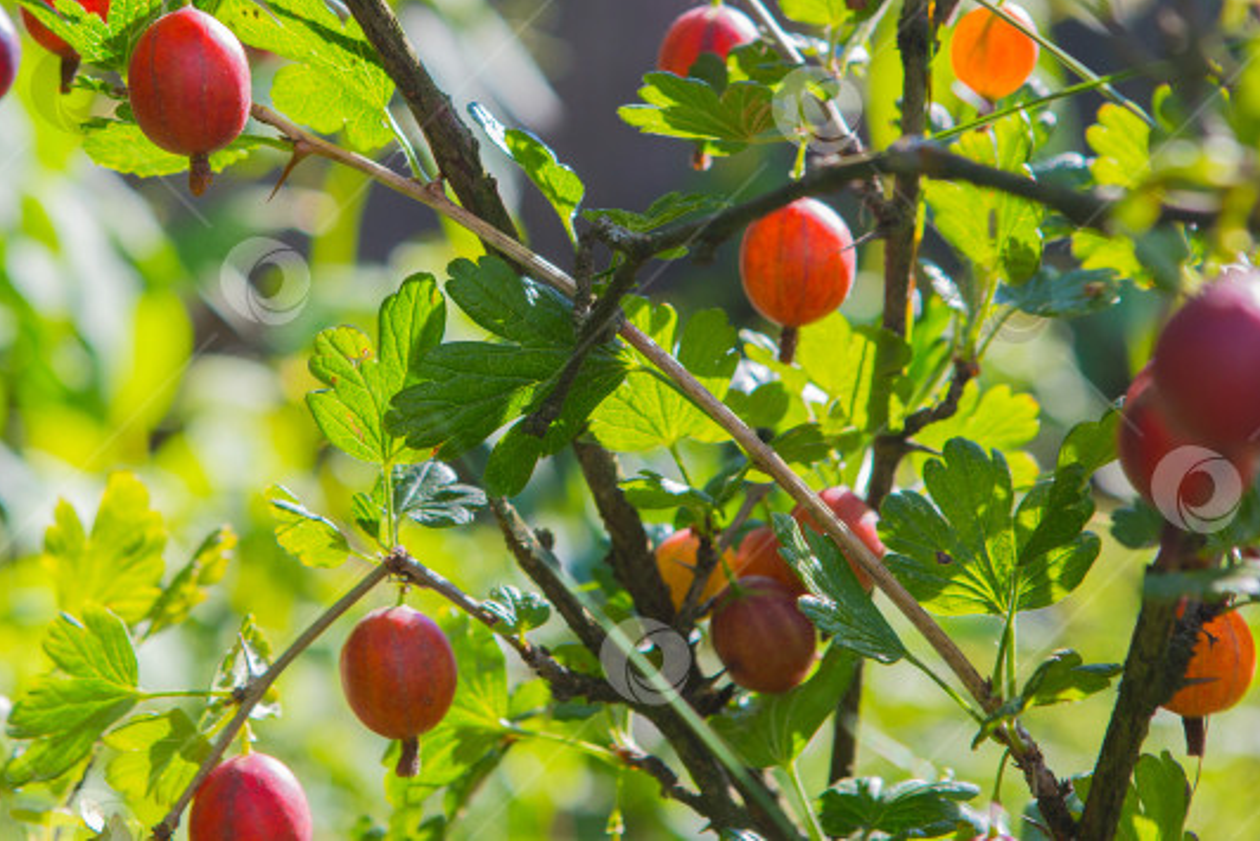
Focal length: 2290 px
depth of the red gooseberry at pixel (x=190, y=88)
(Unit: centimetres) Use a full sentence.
The camera sees the red gooseberry at pixel (x=190, y=88) at a depth of 32 cm.
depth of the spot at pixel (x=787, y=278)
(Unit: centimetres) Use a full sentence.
The camera sees the spot at pixel (x=787, y=278) at a depth of 37 cm.
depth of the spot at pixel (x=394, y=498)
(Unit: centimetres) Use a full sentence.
The camera sees the spot at pixel (x=394, y=498) at a depth of 34 cm.
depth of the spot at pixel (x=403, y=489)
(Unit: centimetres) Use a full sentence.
The camera sees the spot at pixel (x=403, y=489) at a depth of 34 cm.
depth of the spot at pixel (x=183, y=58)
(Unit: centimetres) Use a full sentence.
The camera sees the spot at pixel (x=183, y=58) at a depth of 32 cm.
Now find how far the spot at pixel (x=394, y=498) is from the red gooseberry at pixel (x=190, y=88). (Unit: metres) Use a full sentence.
Taking depth into account, the red gooseberry at pixel (x=190, y=88) and the spot at pixel (x=394, y=498) are 0.07 m apart.
